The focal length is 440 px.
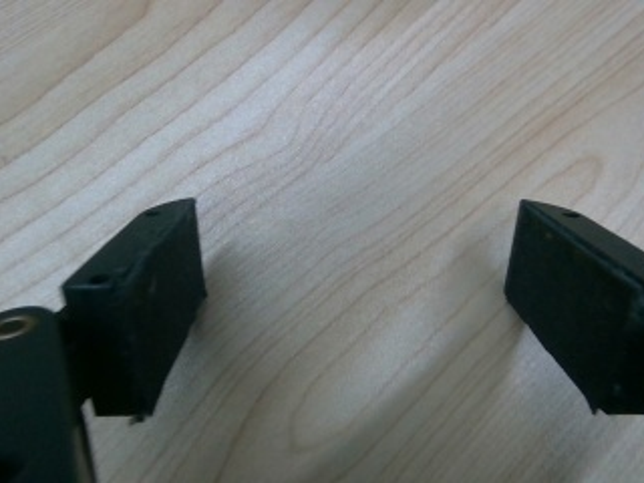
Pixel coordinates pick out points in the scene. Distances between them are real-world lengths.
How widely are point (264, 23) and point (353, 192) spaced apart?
6.0cm

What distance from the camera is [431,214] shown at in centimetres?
11.0

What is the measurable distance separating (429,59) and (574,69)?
1.65 inches

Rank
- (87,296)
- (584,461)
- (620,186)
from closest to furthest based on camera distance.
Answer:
(87,296) < (584,461) < (620,186)

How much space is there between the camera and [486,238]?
0.354 ft

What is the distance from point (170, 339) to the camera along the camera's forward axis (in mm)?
77

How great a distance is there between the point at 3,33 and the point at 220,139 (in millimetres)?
74

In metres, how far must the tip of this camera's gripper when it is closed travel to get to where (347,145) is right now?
0.032

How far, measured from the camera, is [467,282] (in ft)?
0.343

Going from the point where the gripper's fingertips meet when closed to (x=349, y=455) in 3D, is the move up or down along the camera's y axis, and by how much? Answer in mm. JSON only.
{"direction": "down", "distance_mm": 39}

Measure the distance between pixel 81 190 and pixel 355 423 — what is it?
8.8cm

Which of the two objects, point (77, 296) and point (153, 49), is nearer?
point (77, 296)

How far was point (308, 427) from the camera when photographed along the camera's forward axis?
3.72 inches

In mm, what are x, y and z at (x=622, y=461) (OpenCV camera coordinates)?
(65, 47, 93)

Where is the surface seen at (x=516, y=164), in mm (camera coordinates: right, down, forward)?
(51, -20, 115)

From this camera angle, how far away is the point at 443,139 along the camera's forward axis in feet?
0.382

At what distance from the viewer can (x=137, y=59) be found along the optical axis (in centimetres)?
12.3

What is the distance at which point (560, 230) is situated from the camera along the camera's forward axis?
3.07 inches

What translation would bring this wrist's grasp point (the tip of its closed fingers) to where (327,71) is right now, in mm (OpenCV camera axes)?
(-10, -54, 10)

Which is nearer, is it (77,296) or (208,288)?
(77,296)

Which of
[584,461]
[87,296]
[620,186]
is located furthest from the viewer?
[620,186]

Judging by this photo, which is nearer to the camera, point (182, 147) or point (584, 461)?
point (584, 461)

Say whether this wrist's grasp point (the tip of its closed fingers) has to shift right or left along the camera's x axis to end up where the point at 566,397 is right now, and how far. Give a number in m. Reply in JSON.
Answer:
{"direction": "right", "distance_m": 0.044}

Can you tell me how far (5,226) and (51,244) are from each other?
13 millimetres

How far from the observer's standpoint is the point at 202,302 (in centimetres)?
10.0

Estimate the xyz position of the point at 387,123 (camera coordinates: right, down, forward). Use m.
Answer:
(0.018, -0.032, 0.118)

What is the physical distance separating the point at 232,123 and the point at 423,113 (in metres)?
0.052
